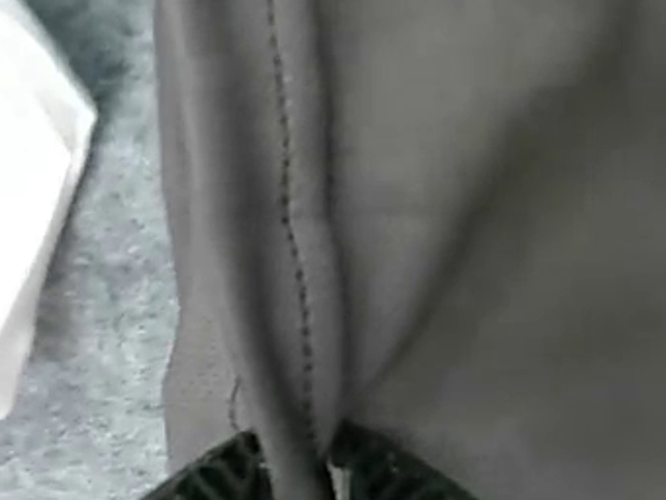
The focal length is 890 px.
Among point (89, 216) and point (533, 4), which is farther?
point (89, 216)

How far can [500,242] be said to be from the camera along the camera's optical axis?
0.14 m

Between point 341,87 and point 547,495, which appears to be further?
point 547,495

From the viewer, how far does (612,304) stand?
14.2cm

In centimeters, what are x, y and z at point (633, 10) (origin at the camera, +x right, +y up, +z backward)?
(4.2, 3.3, -12.5)

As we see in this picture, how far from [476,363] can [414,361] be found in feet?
0.03

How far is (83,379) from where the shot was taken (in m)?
0.16

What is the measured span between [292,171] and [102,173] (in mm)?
33

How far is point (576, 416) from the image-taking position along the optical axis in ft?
0.49

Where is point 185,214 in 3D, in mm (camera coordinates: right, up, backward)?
(-23, 5, -139)

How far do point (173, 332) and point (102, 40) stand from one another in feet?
0.16

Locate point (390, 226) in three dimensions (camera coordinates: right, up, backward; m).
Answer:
(0.009, 0.003, -0.133)

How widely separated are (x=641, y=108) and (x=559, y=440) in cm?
5.6

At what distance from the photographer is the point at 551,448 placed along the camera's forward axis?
150mm

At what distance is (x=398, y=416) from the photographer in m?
0.14

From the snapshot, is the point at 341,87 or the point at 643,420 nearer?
the point at 341,87

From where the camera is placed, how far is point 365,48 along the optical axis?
0.13m

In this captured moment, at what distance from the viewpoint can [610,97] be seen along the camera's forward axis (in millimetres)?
130

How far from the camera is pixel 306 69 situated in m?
0.12

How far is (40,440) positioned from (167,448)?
0.077ft

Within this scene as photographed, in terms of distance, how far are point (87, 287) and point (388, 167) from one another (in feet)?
0.18
